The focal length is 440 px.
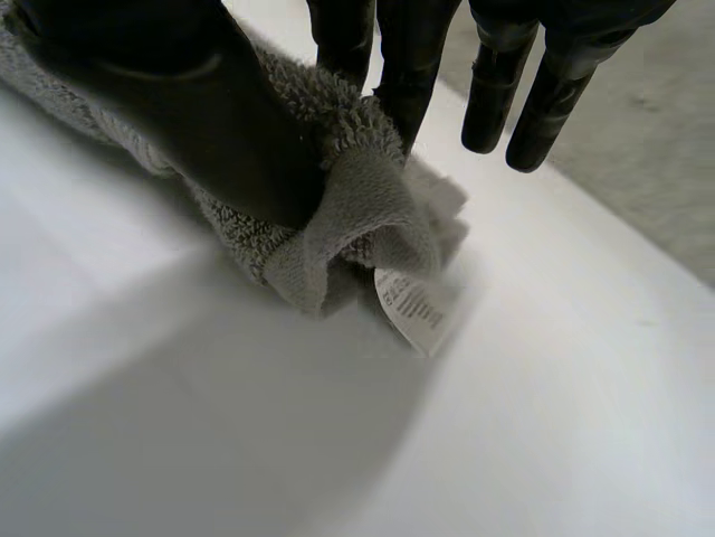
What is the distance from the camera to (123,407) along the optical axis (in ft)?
0.727

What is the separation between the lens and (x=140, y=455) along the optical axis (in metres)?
0.215

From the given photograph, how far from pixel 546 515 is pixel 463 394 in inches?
3.68

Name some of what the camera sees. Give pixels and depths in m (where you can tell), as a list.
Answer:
- white label [416, 308]: 0.326 m
- table [559, 392]: 0.349 m
- towel [369, 214]

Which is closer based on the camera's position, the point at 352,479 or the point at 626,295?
the point at 352,479

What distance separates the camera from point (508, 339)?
14.02 inches

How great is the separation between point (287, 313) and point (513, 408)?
18.1cm

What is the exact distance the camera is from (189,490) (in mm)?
216

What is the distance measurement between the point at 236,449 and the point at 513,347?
0.746 feet

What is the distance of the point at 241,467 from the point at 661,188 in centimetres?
52.8

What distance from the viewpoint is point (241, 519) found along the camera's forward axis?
21.9 centimetres

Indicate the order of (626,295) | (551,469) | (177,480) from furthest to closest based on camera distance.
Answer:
(626,295) > (551,469) > (177,480)

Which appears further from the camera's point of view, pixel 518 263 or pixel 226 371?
pixel 518 263

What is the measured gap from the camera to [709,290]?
0.513m

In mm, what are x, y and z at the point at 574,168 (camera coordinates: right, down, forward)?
(272, -118, 537)

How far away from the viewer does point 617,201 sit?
0.528m

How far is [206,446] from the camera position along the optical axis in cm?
22.9

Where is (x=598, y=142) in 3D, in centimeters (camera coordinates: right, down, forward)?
(28.8, -14.4, 51.5)
